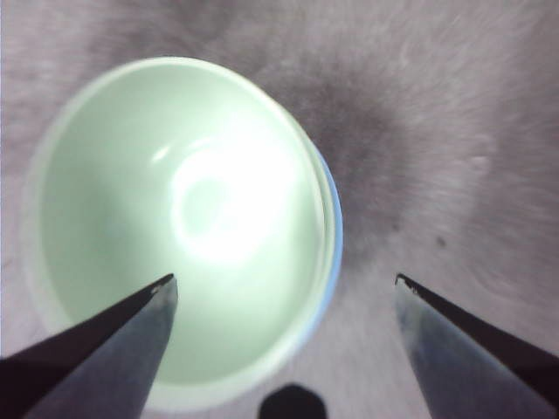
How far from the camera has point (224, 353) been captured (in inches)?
7.24

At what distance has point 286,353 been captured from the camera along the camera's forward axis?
167 millimetres

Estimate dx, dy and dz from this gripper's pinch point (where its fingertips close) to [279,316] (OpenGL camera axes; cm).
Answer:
(-0.3, -2.6, -5.4)

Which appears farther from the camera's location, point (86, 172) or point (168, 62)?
point (86, 172)

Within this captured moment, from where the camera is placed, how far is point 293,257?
0.681 feet

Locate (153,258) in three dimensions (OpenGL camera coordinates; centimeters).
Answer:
(-7.6, -2.9, -22.4)

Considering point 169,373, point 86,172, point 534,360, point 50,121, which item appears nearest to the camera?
point 534,360

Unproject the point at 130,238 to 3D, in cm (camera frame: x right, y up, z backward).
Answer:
(-8.7, -1.7, -22.0)

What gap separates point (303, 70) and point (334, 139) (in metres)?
0.052

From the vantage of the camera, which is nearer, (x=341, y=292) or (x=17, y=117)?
(x=341, y=292)

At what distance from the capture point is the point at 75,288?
0.190 meters

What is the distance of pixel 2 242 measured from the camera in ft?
0.979

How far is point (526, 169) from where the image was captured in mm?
205

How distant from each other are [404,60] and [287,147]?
0.098 m

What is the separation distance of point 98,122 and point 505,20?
0.744 ft

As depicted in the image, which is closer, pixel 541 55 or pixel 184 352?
pixel 184 352

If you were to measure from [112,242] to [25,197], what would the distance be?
0.446 feet

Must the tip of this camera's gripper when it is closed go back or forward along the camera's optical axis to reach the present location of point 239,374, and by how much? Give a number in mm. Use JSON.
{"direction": "forward", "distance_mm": 35}

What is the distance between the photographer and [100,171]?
0.681 ft

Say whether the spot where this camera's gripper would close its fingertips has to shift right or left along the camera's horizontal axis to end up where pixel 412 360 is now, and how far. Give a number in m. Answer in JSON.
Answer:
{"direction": "right", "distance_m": 0.038}

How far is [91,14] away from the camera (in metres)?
0.312

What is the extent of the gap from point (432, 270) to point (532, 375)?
0.468ft

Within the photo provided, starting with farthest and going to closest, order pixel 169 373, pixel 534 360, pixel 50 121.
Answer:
pixel 50 121, pixel 169 373, pixel 534 360

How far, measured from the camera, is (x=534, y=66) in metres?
0.212

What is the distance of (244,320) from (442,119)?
0.503 ft

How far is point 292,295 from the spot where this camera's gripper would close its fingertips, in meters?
0.060

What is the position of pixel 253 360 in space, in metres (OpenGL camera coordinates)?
(-0.014, -0.067, -0.173)
